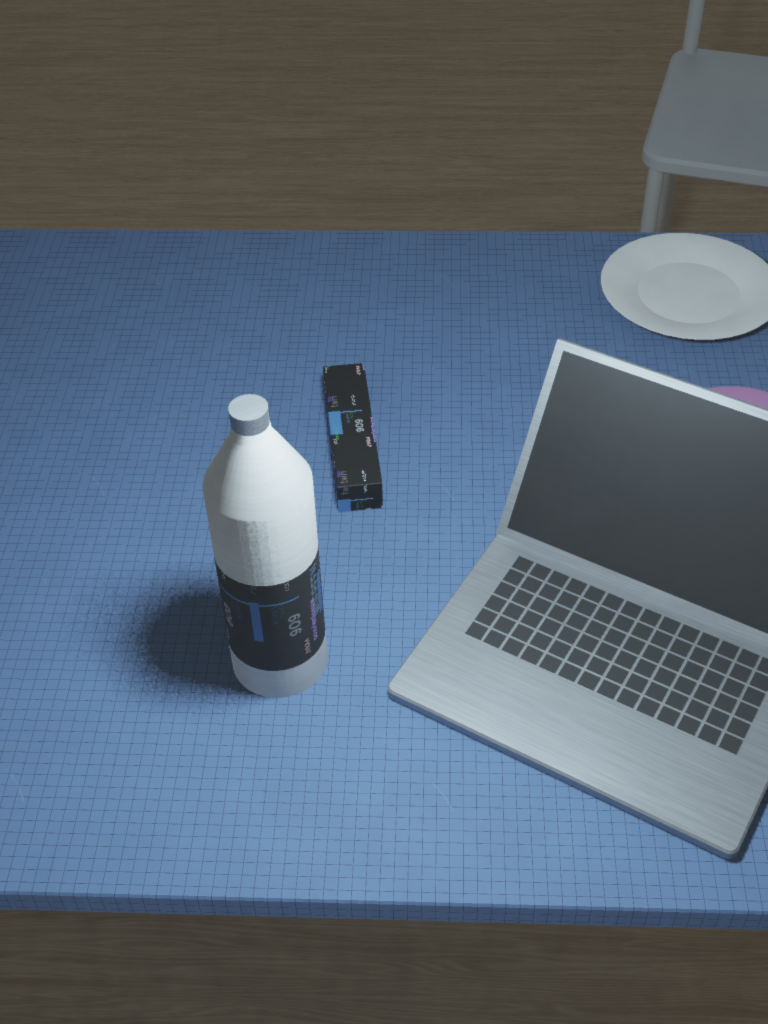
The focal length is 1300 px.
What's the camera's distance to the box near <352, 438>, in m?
1.35 m
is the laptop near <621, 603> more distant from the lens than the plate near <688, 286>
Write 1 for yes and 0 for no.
0
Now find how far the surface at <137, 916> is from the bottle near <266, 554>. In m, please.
0.93 m
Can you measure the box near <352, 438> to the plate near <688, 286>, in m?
0.50 m
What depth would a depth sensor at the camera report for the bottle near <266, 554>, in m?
1.03 m
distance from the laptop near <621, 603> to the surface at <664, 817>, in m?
0.23 m
